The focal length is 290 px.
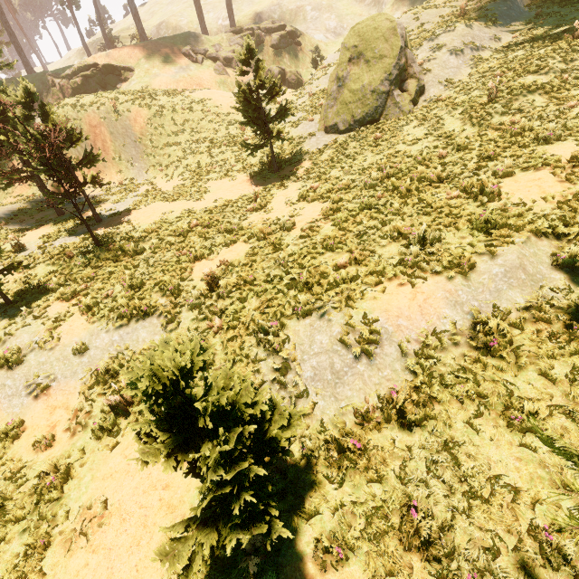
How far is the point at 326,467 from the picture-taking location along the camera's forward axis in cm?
475

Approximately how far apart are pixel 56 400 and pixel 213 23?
61.8 metres

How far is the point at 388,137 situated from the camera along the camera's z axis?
13688 mm

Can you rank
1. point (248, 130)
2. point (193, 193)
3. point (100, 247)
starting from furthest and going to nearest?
1. point (248, 130)
2. point (193, 193)
3. point (100, 247)

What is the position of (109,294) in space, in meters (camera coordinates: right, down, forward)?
(-6.08, 0.17, 9.75)

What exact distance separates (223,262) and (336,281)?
4.32 metres

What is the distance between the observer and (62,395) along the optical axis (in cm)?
759

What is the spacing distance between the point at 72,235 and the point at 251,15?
168 ft

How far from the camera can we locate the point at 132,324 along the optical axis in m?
8.77

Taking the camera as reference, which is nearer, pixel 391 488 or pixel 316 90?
pixel 391 488

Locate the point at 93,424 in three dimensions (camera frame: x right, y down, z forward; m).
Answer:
(-4.51, 3.11, 6.66)

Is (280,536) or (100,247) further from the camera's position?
(100,247)

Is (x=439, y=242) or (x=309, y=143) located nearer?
(x=439, y=242)

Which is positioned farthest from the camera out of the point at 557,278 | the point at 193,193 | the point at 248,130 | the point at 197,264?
the point at 248,130

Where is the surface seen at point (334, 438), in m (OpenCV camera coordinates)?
(0.76, 2.54, 4.94)

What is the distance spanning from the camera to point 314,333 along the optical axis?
21.2 feet

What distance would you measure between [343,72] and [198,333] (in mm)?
16595

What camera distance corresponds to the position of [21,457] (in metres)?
6.55

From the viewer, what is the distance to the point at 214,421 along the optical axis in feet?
9.92

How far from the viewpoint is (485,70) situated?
1416 cm

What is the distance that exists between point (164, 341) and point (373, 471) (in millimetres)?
3768

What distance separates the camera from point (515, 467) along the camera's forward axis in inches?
155

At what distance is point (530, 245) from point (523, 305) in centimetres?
150
